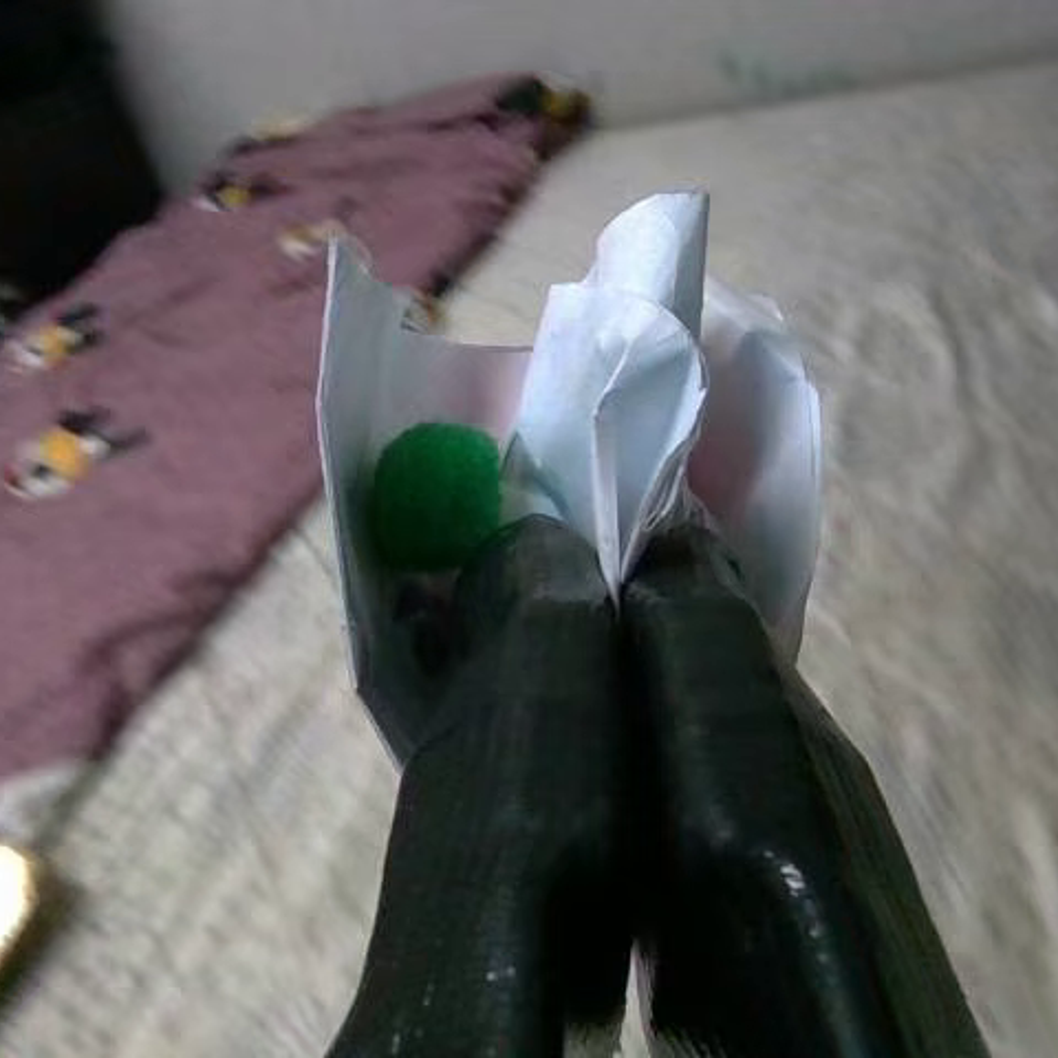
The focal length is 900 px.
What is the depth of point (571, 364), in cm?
10.0
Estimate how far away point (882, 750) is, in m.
0.407
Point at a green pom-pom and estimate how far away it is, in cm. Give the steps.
Position in the image: (437, 474)
Edges: (435, 424), (435, 569)
Size in pixels = 569 - 424 = 145 px
Physical size: about 1.6 cm
Distance from the camera = focal length * physical size / size in pixels = 900 * 1.6 / 145 = 9.9 cm
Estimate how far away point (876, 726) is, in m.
0.417
